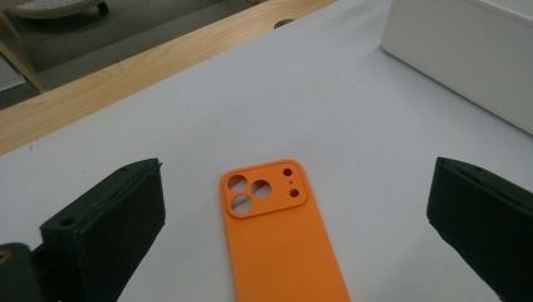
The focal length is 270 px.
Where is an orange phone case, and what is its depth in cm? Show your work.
Position in the image: (283, 262)
Edges: (227, 245), (324, 228)
Size in the image = √((324 − 227)² + (245 − 228)²) = 98 px
Physical size ≈ 7.4 cm
Distance = focal length × physical size ÷ size in the image = 270 × 7.4 ÷ 98 = 20.4 cm
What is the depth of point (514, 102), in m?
0.260
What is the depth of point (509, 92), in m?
0.259
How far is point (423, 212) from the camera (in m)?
0.228
